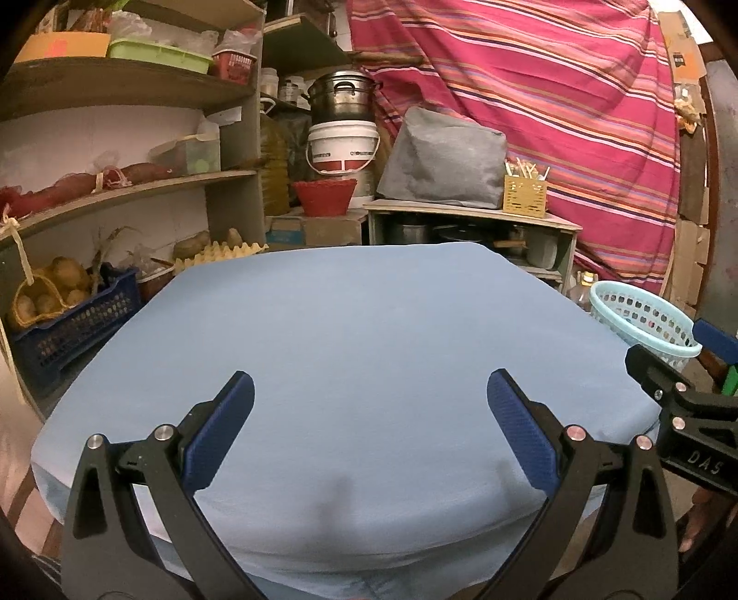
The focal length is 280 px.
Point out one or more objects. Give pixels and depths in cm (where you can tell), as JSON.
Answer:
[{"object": "white plastic bucket", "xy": [344, 150], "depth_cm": 104.4}, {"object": "steel stockpot", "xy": [342, 97], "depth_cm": 94.8}, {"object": "dark blue crate", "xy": [79, 323]}]

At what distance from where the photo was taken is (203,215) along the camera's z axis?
0.939 metres

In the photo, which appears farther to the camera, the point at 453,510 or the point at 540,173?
the point at 540,173

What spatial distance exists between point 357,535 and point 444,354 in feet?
0.663

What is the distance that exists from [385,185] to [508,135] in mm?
616

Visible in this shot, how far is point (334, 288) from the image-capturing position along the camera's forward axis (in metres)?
0.447

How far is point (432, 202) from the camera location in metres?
1.028

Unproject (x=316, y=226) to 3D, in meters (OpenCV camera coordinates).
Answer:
(-0.169, -0.220, 0.904)

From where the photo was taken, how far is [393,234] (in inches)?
42.51

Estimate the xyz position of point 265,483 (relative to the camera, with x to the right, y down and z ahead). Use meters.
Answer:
(-0.069, 0.128, 0.152)

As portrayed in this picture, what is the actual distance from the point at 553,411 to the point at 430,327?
0.585ft

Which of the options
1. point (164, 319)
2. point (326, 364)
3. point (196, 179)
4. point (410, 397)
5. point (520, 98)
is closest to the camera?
point (410, 397)

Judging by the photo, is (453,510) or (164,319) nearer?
(453,510)

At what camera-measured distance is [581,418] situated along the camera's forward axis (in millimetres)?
179

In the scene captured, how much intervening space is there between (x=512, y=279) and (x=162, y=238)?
100.1 centimetres

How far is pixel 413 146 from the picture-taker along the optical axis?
959 mm

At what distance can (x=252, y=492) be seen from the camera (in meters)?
0.144

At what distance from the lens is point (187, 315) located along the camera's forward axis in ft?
1.215
